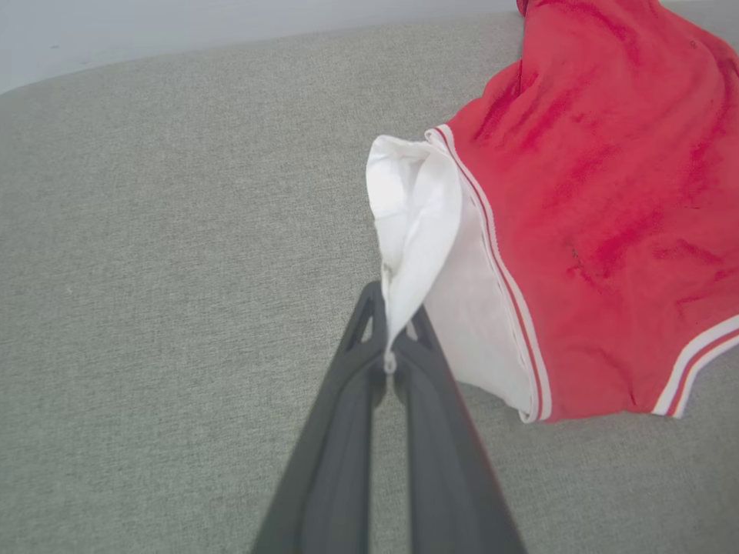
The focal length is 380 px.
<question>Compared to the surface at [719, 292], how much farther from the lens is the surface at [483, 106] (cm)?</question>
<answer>Around 6.9cm</answer>
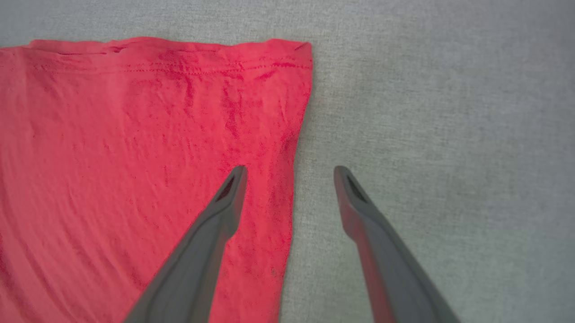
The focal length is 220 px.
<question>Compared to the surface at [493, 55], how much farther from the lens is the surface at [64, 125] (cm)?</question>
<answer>Around 3.6cm</answer>
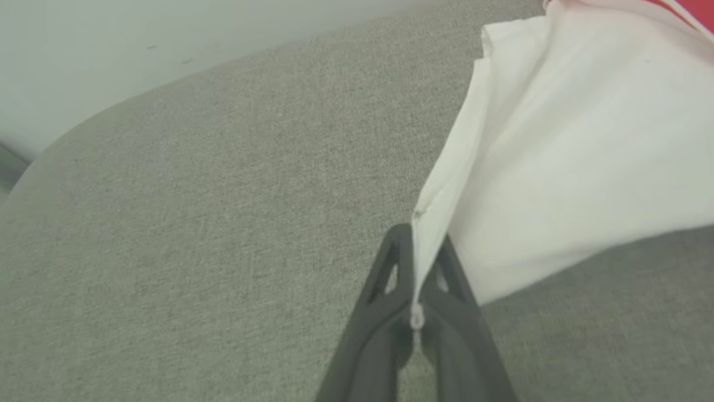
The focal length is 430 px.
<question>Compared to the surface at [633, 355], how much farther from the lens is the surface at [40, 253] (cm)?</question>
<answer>Around 14.3cm</answer>
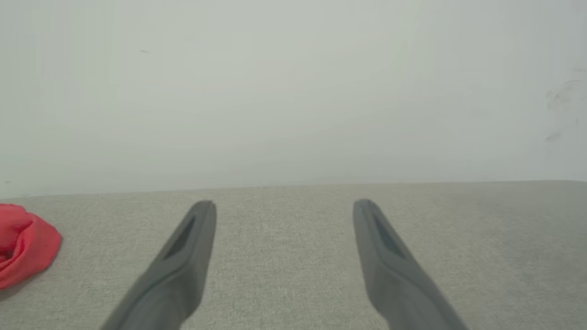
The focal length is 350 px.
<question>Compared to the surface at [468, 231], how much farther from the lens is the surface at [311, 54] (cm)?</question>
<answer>Around 22.6cm</answer>
